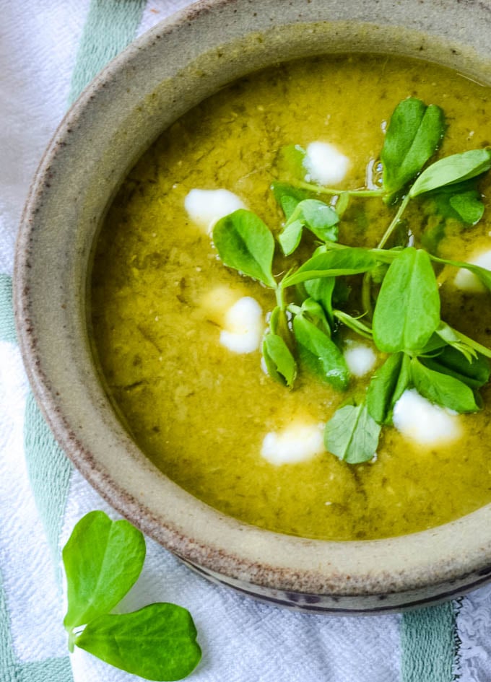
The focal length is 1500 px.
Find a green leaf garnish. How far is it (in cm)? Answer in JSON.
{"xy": [102, 592], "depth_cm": 40.8}
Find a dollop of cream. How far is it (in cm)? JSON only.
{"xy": [424, 420], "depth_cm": 38.9}
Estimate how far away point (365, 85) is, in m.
0.41
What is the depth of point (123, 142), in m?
0.41
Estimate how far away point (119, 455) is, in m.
0.39
